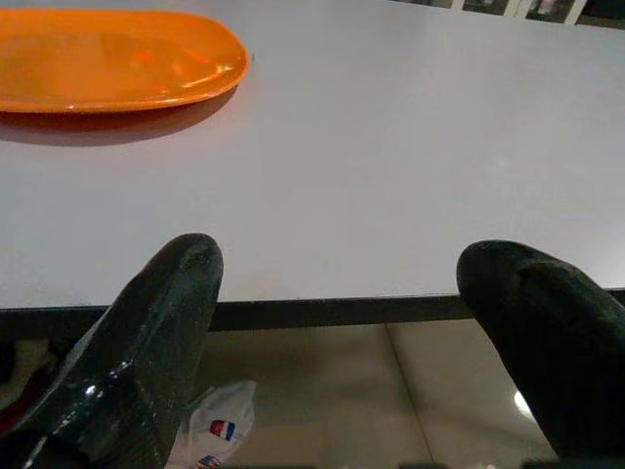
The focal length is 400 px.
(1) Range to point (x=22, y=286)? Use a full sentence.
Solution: From the viewpoint of this photo, point (x=22, y=286) is 5.7 inches away.
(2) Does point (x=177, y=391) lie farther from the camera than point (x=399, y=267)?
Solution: no
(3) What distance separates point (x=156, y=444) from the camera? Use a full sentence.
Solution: Point (x=156, y=444) has a depth from the camera of 2.6 inches.
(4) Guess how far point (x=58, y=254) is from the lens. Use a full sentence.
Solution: In this image, the depth of point (x=58, y=254) is roughly 6.2 inches.
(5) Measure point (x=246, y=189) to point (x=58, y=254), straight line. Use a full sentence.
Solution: The direct distance between point (x=246, y=189) and point (x=58, y=254) works out to 3.4 inches.
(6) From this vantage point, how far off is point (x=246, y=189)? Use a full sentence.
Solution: Point (x=246, y=189) appears at a camera distance of 7.9 inches.
